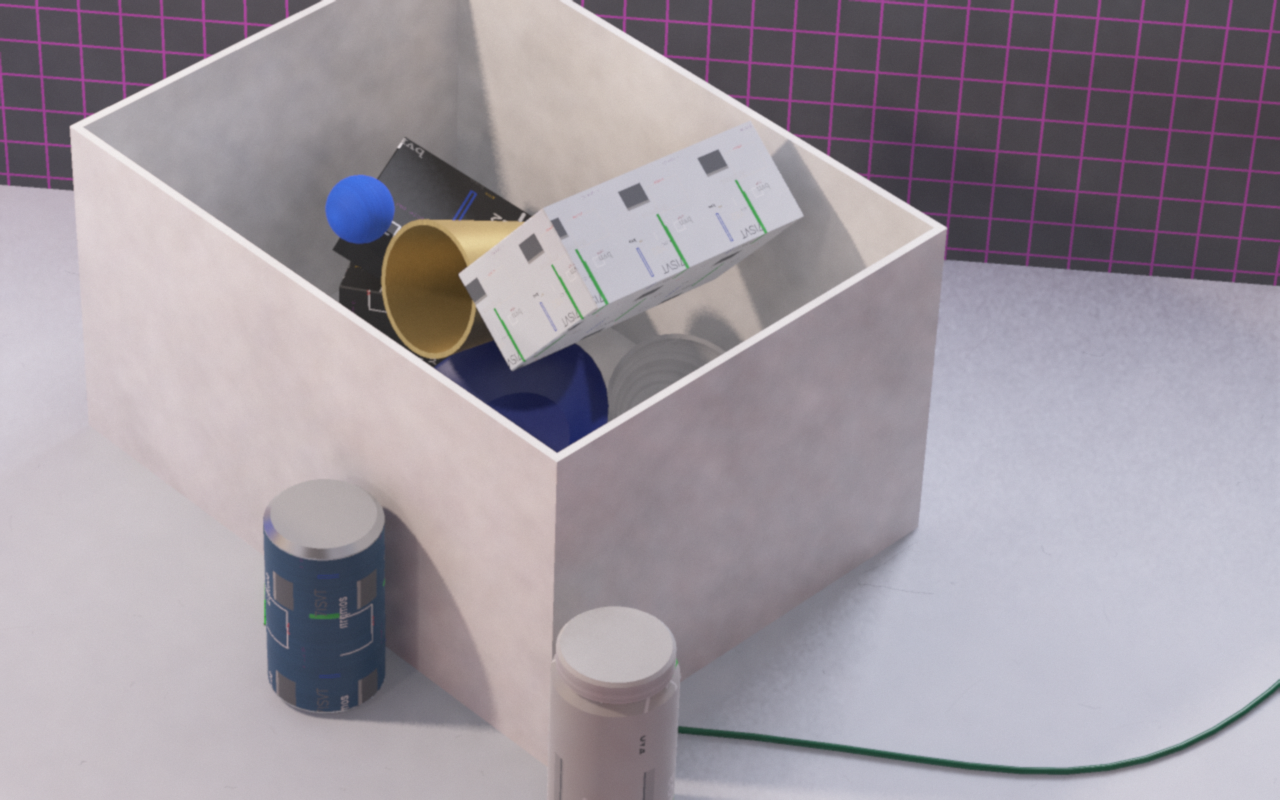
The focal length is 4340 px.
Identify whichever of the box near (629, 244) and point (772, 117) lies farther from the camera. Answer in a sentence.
Of the box near (629, 244) and point (772, 117), the more remote from the camera is point (772, 117).
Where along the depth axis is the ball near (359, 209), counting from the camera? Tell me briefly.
The ball near (359, 209) is at a depth of 250 cm.
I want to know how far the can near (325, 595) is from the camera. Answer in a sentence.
The distance from the camera to the can near (325, 595) is 236 cm.
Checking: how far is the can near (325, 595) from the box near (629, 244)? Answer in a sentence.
The actual distance between the can near (325, 595) and the box near (629, 244) is close to 25 cm.
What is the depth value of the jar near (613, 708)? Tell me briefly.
The jar near (613, 708) sits 225 cm from the camera.
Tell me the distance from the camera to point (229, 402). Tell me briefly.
Point (229, 402) has a depth from the camera of 247 cm.
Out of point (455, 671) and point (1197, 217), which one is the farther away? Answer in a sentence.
Ranking point (455, 671) and point (1197, 217) by depth, the farther comes out as point (1197, 217).
